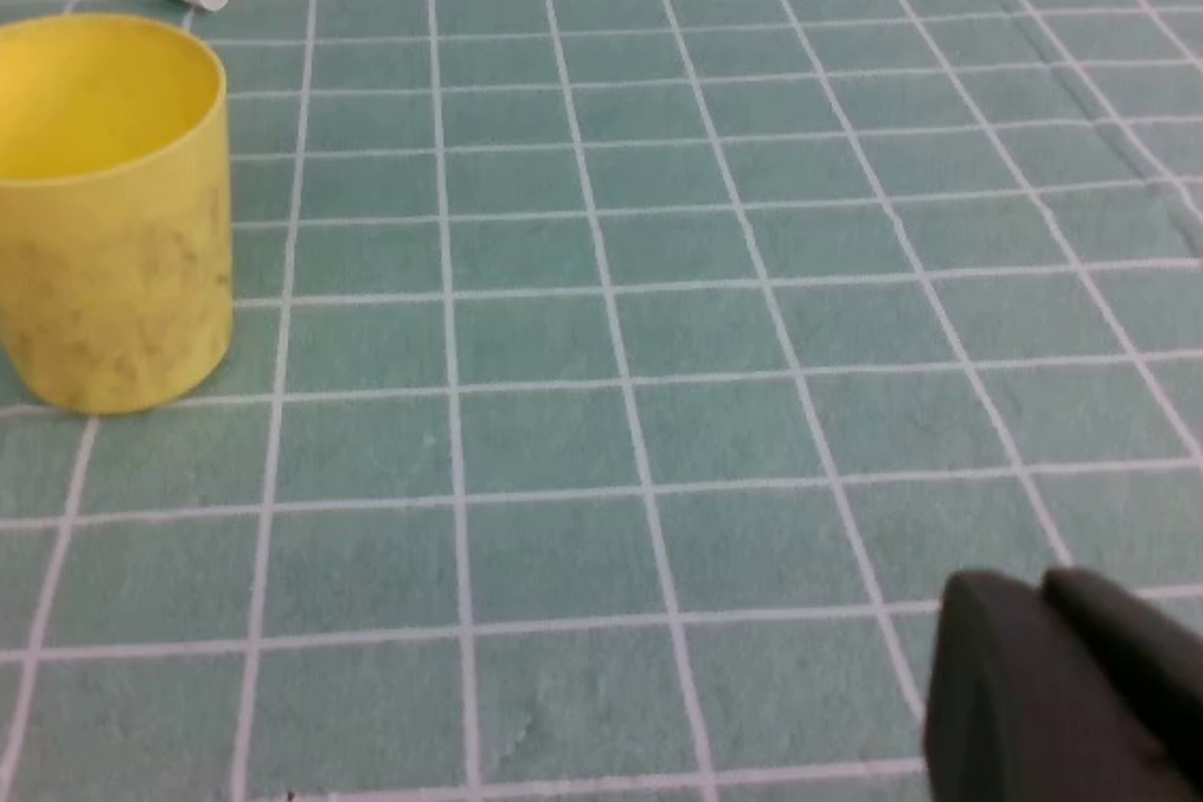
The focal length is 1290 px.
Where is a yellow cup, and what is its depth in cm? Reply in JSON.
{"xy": [75, 218], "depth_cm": 29.5}
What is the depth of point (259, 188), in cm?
44.2
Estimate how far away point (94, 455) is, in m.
0.344
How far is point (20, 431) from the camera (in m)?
0.350
